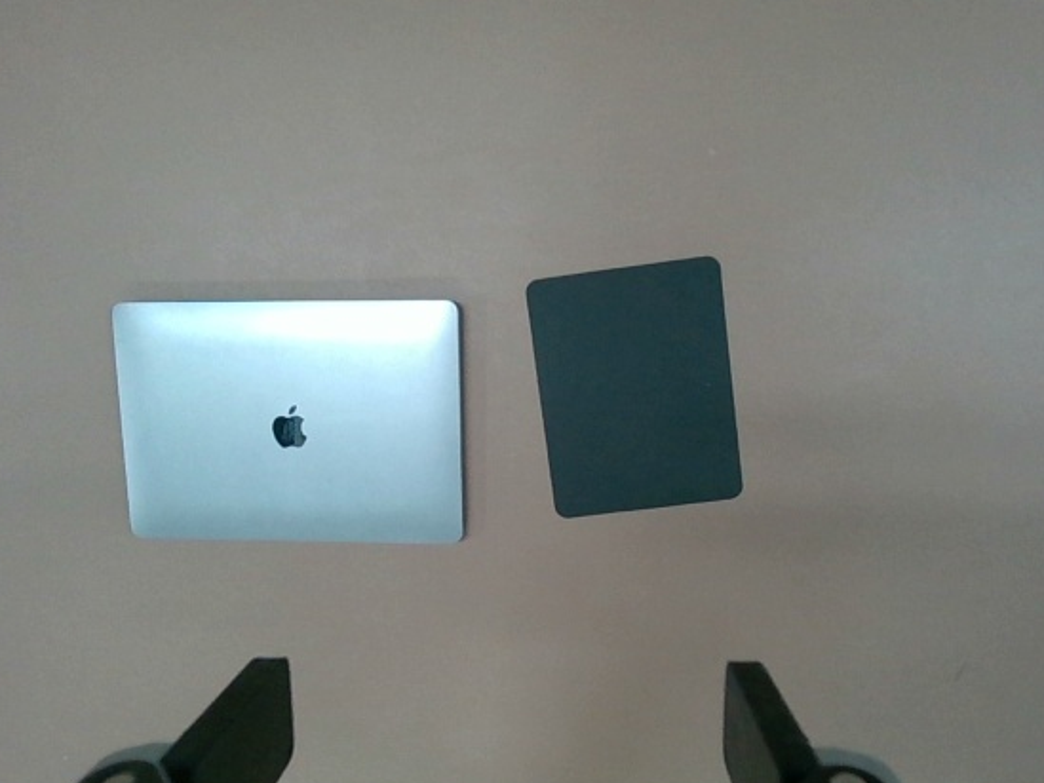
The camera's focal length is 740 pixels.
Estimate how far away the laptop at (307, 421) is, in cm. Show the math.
True size ≈ 30.5 cm
Edges: (122, 421), (461, 421)
Apparent size = 461 - 122 = 339 px
Depth = focal length · true size / apparent size = 740 · 30.5 / 339 = 66.6 cm
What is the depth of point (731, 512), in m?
0.645
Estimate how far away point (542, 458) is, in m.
0.645
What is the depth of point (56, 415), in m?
0.661
